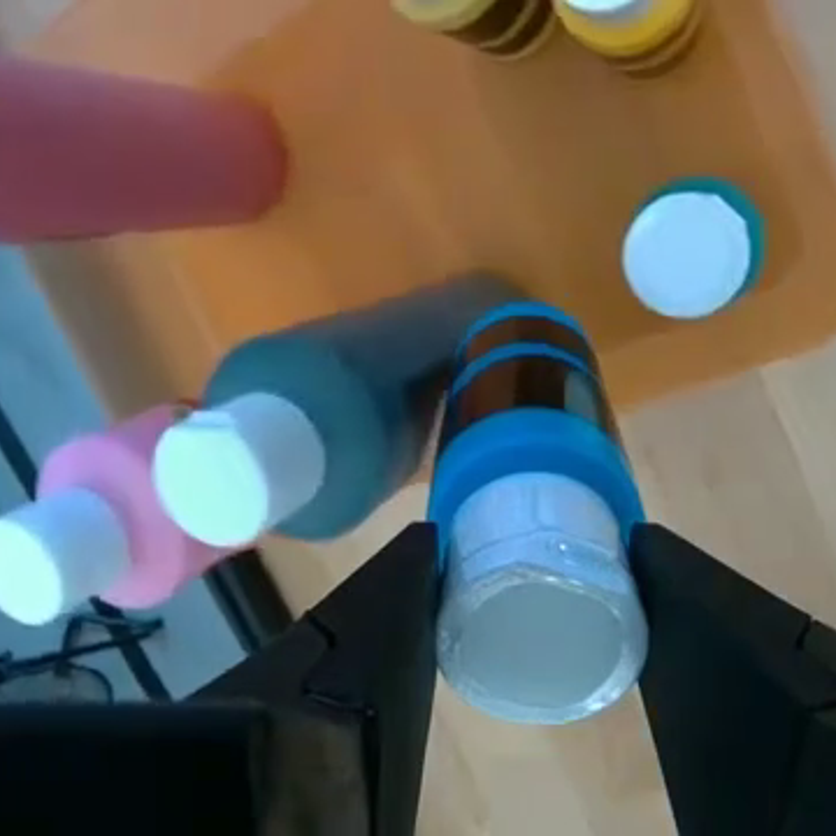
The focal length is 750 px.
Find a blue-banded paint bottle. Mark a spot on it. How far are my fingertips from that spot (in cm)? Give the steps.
Where the fingertips would meet: at (529, 557), depth ≈ 11.0 cm
Blue-banded paint bottle: at (537, 509), depth ≈ 9.8 cm
Forward = object depth − fingertip depth = 9.8 − 11.0 = -1.2 cm
Right of the fingertips ≈ 0.0 cm
Down from the fingertips ≈ -0.8 cm
Distance = √(forward² + right² + down²) = √((-1.2)² + 0.0² + (-0.8)²) = 1.4 cm
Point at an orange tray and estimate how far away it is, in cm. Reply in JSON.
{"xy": [481, 163], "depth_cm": 27.2}
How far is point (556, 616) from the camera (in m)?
0.091
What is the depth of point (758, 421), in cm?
26.6
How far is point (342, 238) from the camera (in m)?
0.300
